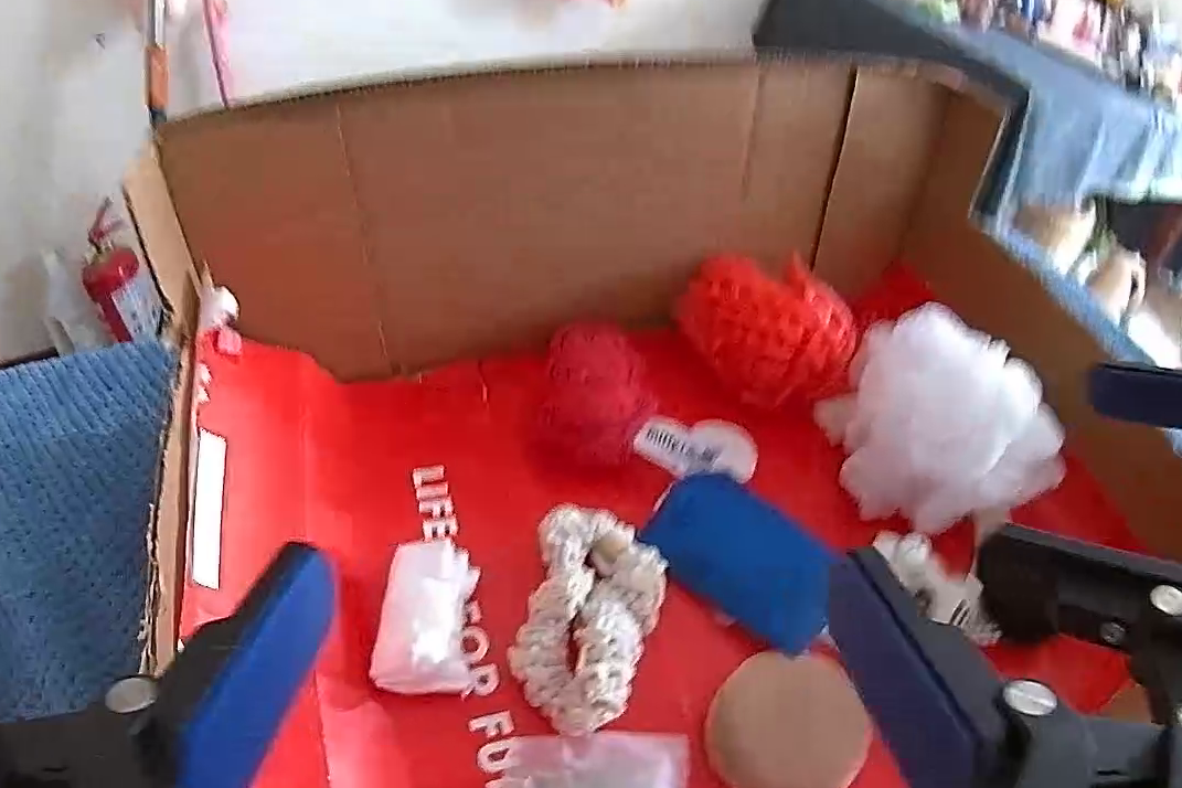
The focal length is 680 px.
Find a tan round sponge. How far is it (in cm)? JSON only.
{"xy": [787, 730], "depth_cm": 18.2}
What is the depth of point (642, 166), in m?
0.264
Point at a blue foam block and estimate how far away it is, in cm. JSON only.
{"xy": [743, 564], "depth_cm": 22.2}
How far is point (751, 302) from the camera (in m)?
0.278
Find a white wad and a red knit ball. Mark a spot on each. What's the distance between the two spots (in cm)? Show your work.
White wad: at (423, 625), depth ≈ 19.7 cm
Red knit ball: at (594, 398), depth ≈ 25.8 cm
Difference across the image ≈ 8.7 cm
Depth difference = 25.8 − 19.7 = 6.1 cm
Straight-line distance = √(difference across the image² + depth difference²) = √(8.7² + 6.1²) = 10.6 cm
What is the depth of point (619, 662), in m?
0.183
